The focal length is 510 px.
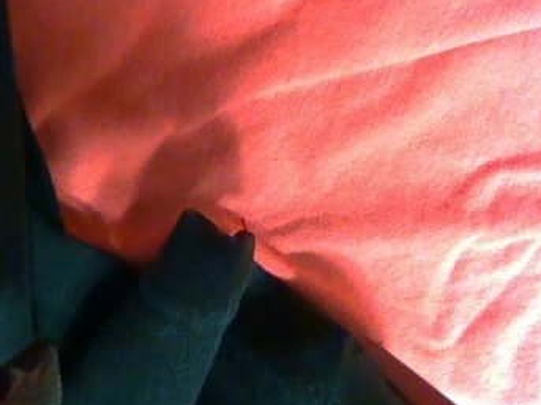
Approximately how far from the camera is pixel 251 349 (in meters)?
0.126

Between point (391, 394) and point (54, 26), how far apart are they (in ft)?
0.310

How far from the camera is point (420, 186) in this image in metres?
0.128

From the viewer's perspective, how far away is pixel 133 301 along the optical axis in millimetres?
112

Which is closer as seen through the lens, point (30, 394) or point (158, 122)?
point (30, 394)

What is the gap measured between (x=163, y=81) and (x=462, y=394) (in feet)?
0.398

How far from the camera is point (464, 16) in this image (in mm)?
111

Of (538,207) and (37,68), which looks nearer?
(37,68)

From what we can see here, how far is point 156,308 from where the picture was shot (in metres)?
0.109

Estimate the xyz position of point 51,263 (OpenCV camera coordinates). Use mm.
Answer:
(-53, 15, 118)

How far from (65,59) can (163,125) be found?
26 millimetres

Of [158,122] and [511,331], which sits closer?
[158,122]

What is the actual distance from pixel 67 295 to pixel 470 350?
0.109 meters

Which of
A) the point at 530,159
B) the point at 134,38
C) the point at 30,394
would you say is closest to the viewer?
the point at 30,394

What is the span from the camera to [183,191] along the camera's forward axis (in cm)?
12.2

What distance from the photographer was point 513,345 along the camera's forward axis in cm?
14.9

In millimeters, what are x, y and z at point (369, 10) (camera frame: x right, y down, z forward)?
(20, -40, 108)

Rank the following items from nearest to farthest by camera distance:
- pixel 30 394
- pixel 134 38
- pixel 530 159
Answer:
1. pixel 30 394
2. pixel 134 38
3. pixel 530 159

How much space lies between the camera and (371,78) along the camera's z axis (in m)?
0.116

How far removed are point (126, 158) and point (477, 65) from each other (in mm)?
80

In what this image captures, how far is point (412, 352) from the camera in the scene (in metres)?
0.147

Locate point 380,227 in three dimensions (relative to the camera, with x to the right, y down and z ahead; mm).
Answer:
(26, 6, 131)

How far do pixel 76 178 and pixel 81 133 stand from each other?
0.038 feet
